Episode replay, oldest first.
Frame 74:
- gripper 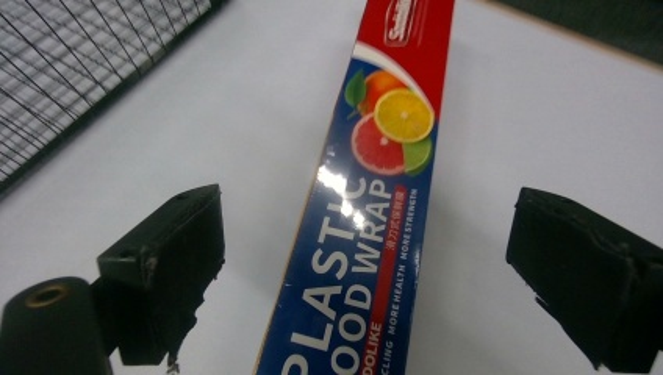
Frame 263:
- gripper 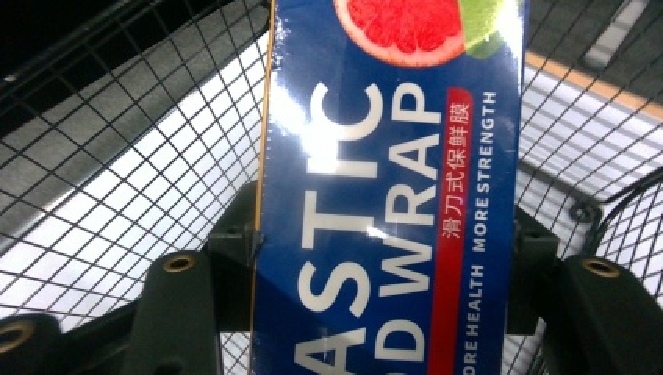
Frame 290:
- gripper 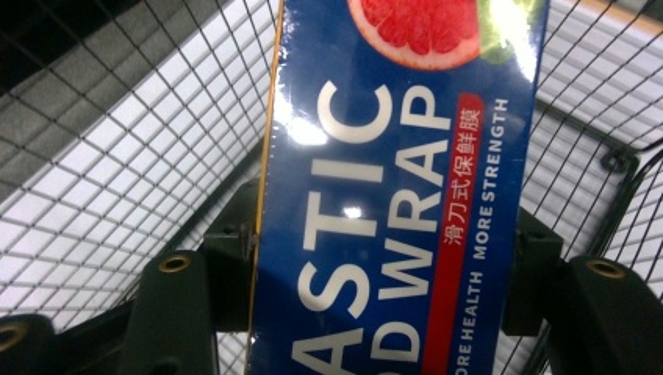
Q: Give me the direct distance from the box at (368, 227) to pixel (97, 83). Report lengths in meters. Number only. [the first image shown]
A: 0.218
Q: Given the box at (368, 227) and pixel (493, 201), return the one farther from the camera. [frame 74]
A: pixel (493, 201)
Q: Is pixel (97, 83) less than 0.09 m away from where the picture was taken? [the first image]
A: No.
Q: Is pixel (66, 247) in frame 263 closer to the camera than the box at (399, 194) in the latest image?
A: No.
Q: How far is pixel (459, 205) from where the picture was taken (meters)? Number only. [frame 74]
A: 0.202
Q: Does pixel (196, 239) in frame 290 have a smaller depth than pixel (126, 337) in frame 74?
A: No.
